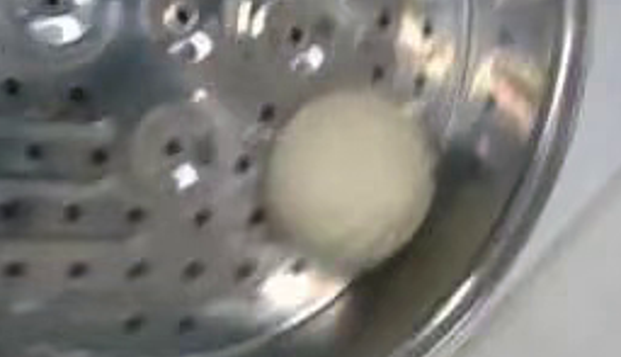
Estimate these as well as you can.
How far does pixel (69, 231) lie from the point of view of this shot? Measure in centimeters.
31.5
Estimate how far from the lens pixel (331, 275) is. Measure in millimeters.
356
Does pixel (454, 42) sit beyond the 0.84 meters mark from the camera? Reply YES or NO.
NO.
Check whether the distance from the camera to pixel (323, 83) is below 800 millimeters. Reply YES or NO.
YES.
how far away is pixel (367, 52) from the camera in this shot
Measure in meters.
0.362
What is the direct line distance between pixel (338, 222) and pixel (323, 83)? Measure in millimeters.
64
